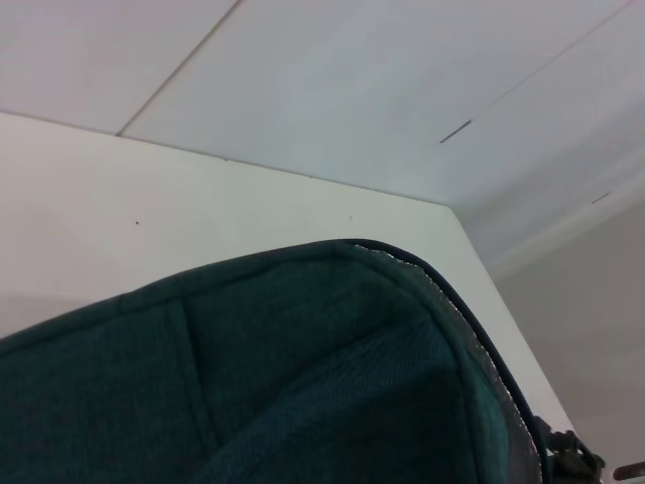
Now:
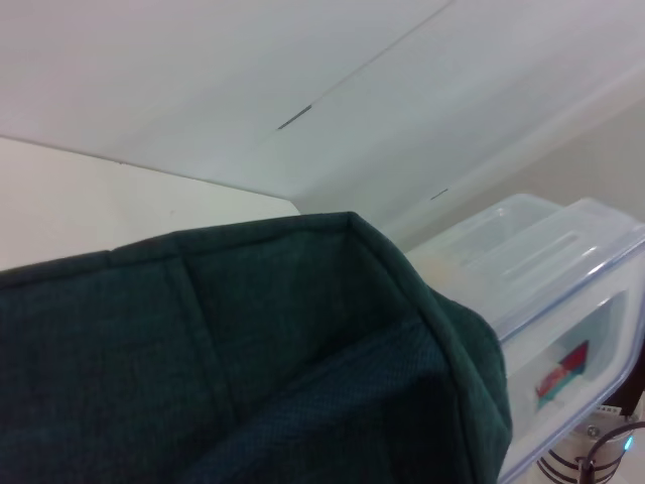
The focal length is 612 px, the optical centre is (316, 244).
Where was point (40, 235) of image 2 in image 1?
[262, 232]
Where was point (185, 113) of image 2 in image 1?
[366, 133]
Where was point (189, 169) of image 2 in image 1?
[364, 180]
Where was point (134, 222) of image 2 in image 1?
[324, 223]
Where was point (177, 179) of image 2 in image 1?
[354, 188]
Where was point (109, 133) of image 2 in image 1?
[306, 152]
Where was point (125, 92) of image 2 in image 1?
[322, 120]
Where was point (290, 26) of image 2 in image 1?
[457, 56]
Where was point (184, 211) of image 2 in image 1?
[361, 215]
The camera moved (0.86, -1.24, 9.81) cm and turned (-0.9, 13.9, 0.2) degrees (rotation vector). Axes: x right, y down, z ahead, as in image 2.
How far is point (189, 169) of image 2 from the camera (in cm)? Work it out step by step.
Same point in image 1: (364, 180)
Lens distortion: small
With the camera's turn undone = (364, 180) rotated by (0.9, -13.9, -0.2) degrees = (214, 170)
Parallax in x = 214 − 189 = 25 px
Pixels from centre = 214 − 316 = -102 px
Depth = (focal length × move right − pixels from centre × move ahead) / parallax = (612 × 0.86 − (-102) × 9.81) / 25 = (526.32 − (-1000.62)) / 25 = 1526.94 / 25 = 61.1 cm
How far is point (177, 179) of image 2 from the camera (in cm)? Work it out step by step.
Same point in image 1: (354, 188)
Lens distortion: small
With the camera's turn undone = (354, 188) rotated by (0.9, -13.9, -0.2) degrees = (204, 177)
Parallax in x = 204 − 177 = 27 px
Pixels from centre = 204 − 316 = -112 px
Depth = (focal length × move right − pixels from centre × move ahead) / parallax = (612 × 0.86 − (-112) × 9.81) / 27 = (526.32 − (-1098.72)) / 27 = 1625.04 / 27 = 60.2 cm
